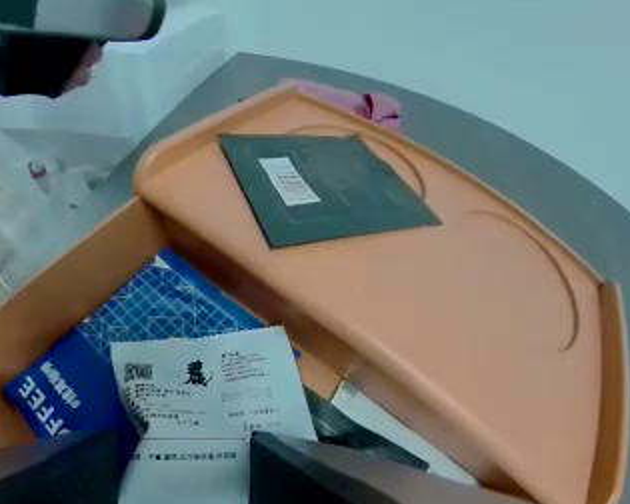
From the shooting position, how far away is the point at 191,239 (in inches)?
5.41

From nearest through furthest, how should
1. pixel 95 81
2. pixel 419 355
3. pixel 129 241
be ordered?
1. pixel 419 355
2. pixel 129 241
3. pixel 95 81

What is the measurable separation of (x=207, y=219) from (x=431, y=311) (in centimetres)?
9.4

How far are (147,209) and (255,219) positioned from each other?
0.056 metres

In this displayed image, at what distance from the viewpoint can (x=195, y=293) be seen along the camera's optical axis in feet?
0.498

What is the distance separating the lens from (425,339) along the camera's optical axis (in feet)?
0.363

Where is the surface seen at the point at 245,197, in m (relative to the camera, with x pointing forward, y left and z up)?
(0.131, 0.029, 0.024)

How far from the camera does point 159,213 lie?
5.57 inches

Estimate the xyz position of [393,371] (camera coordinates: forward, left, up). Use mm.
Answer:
(103, -28, -39)

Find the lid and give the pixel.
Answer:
[491,329]

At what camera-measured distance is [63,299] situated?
0.101 metres

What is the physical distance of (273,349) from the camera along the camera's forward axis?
0.133 meters

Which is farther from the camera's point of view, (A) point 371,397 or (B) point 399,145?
(B) point 399,145

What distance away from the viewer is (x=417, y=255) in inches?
5.33

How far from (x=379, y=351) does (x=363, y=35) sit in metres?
0.559

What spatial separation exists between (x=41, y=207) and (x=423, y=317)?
0.516m

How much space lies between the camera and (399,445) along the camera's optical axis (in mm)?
136

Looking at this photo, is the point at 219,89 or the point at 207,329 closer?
the point at 207,329
